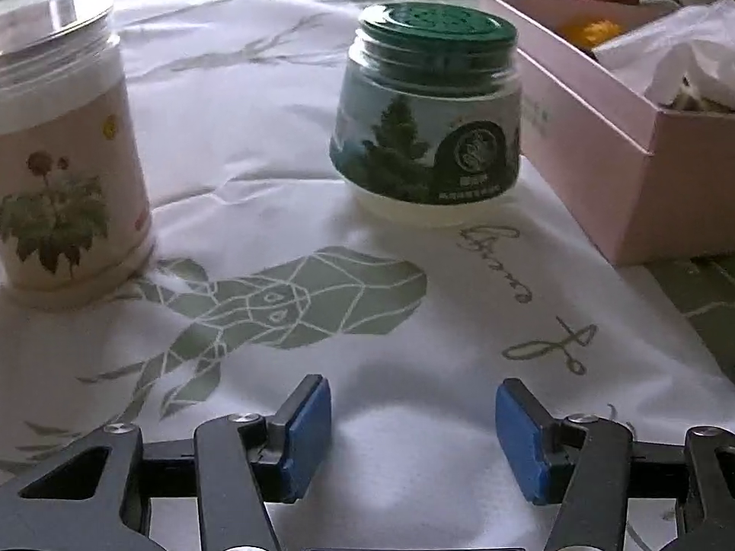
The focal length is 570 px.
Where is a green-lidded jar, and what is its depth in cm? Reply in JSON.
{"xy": [429, 114], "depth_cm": 20.6}
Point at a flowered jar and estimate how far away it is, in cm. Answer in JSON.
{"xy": [52, 152], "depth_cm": 15.1}
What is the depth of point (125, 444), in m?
0.083
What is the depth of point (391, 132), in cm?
21.2
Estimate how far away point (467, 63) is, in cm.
20.3
